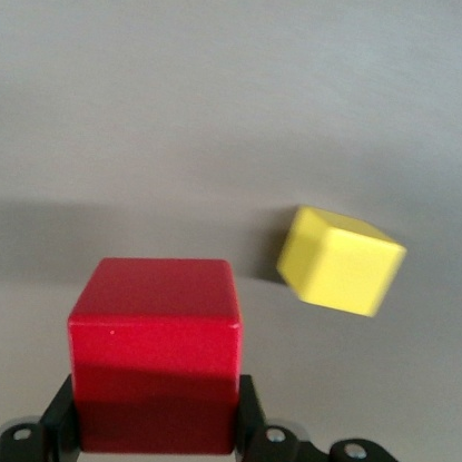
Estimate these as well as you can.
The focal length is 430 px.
Query: To make the red block seen at (155, 325)'s bounding box enclose the yellow cube seen at (337, 261) as well, do you extend it on the left or right side?
(A) right (B) left
Result: A
Query: A gripper sweeps horizontally across the image from the left edge to the right edge. Which does it pass first, the red block seen at (155, 325) or the yellow cube seen at (337, 261)?
(A) the red block (B) the yellow cube
Result: A
Query: Suppose you skip the yellow cube seen at (337, 261) except when it is farther from the camera than the red block seen at (155, 325). Do you skip the yellow cube seen at (337, 261)?
(A) yes (B) no
Result: B
